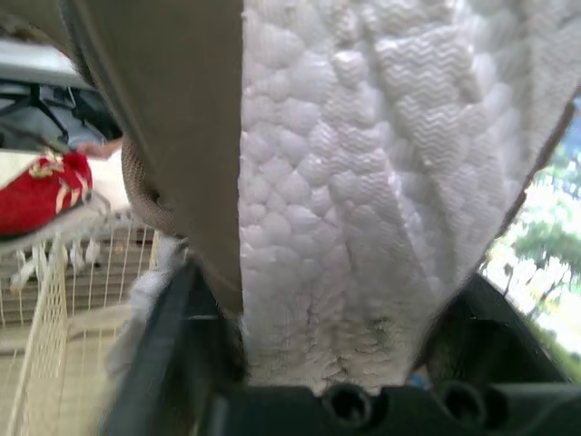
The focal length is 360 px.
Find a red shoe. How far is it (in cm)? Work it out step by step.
Location: (53, 186)
Edge pixels: (26, 170), (54, 217)
Size in pixels = √((54 - 26)² + (217 - 170)²) = 55 px
Physical size ≈ 7.2 cm
Distance = focal length × physical size / size in pixels = 360 × 7.2 / 55 = 47.1 cm
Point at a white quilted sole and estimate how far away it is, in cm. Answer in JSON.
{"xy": [400, 117], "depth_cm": 6.3}
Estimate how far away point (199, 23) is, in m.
0.062
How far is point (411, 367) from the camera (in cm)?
7.5
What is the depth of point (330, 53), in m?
0.060
